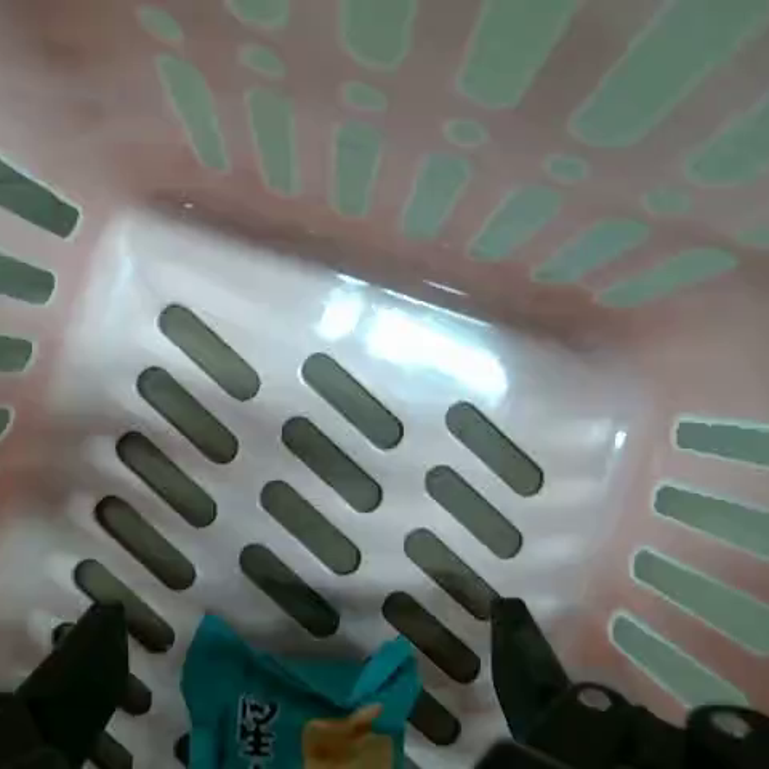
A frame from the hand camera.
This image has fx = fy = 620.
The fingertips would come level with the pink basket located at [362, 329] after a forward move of 2 centimeters.
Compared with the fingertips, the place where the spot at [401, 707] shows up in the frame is lower.
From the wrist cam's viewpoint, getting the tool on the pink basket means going up.
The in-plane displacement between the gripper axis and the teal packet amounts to 0 centimeters left and 1 centimeter down.
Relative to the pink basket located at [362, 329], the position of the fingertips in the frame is lower.
